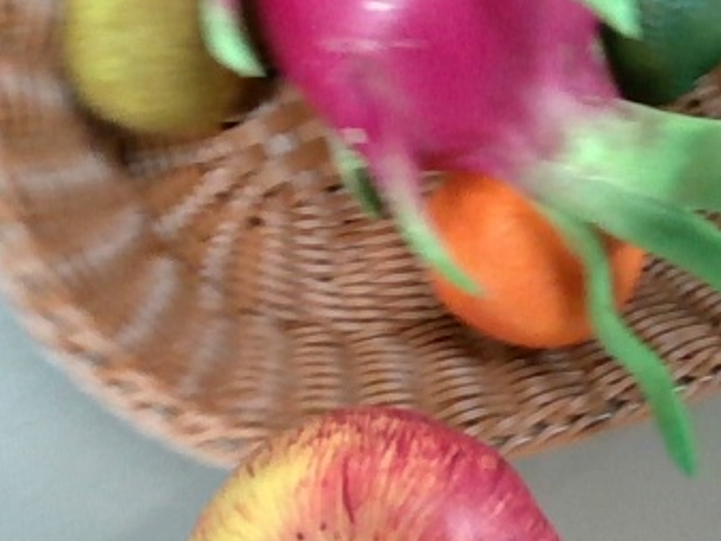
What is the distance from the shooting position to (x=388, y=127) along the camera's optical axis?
216 millimetres

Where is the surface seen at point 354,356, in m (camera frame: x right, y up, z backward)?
(-0.002, -0.029, -0.282)

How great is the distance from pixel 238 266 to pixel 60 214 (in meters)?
0.061

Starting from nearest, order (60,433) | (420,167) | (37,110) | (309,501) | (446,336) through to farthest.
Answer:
(309,501) → (420,167) → (37,110) → (446,336) → (60,433)

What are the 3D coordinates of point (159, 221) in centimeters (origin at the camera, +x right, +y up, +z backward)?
(-6.9, 1.6, -29.3)

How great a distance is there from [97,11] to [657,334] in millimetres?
201

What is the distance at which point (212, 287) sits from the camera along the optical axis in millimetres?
293

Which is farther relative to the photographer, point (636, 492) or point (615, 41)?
point (636, 492)

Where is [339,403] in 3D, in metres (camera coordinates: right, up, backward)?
(-0.007, -0.042, -0.262)

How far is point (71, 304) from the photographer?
24.4cm

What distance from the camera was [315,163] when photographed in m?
0.292

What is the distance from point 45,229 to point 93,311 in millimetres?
27

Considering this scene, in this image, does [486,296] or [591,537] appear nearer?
[486,296]

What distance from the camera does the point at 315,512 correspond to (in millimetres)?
126

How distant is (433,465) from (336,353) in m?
0.153

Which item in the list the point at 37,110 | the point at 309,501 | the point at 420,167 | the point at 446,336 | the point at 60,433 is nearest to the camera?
the point at 309,501

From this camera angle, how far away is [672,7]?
0.240 metres

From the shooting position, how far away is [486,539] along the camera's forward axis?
12.4cm

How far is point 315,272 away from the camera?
11.50 inches

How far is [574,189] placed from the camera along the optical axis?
21.3cm

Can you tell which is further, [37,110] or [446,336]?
[446,336]

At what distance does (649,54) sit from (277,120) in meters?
0.123

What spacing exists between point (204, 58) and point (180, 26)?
0.037 ft
